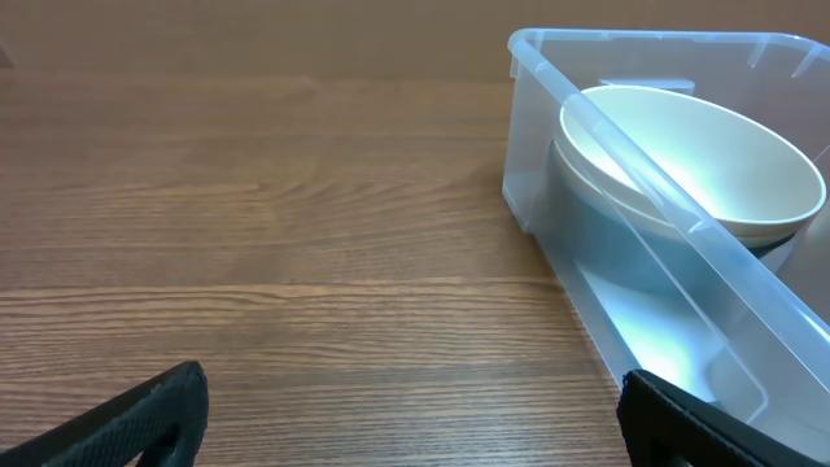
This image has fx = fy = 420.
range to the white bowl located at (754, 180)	31.3 cm
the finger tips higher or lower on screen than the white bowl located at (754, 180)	Lower
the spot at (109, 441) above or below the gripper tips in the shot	Below
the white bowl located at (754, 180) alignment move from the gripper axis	Right: 25.3 cm / down: 2.9 cm
